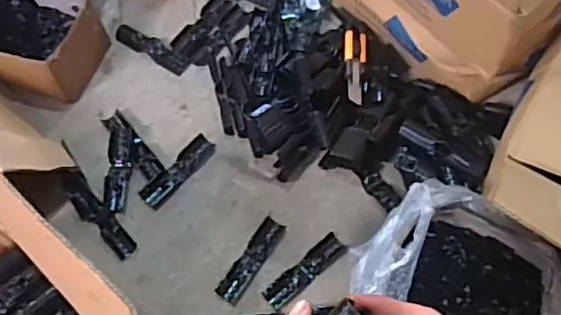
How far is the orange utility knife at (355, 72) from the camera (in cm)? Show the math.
Opposite edges: (355, 30), (355, 105)
Real size parallel to the image plane ≈ 10.8 cm
Size in pixels = 105 - 30 = 75 px
Focal length ≈ 630 px
Distance from the camera = focal length × real size / size in pixels = 630 × 10.8 / 75 = 90.7 cm
